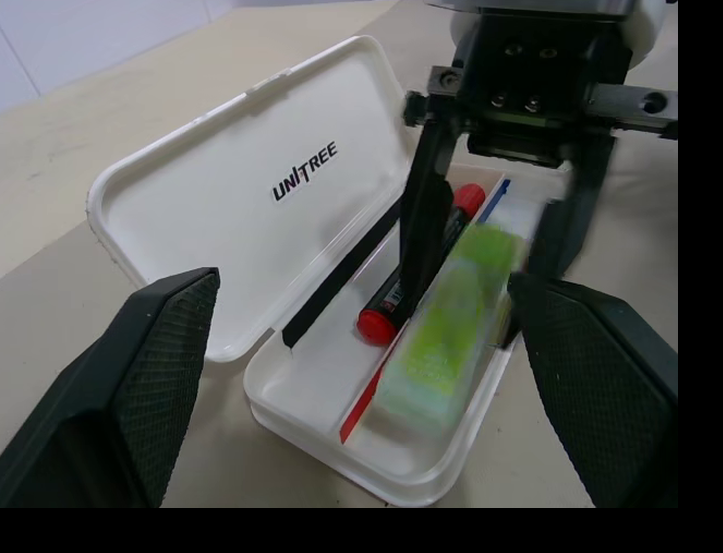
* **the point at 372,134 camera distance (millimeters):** 253
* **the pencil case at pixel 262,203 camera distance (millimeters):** 197
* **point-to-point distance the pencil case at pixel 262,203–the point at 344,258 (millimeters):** 53
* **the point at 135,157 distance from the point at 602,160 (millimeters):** 158
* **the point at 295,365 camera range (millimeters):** 190
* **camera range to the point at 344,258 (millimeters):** 224
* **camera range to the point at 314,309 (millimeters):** 205
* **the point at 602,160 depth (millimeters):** 135
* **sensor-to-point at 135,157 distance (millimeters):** 155
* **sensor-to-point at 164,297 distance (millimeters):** 75
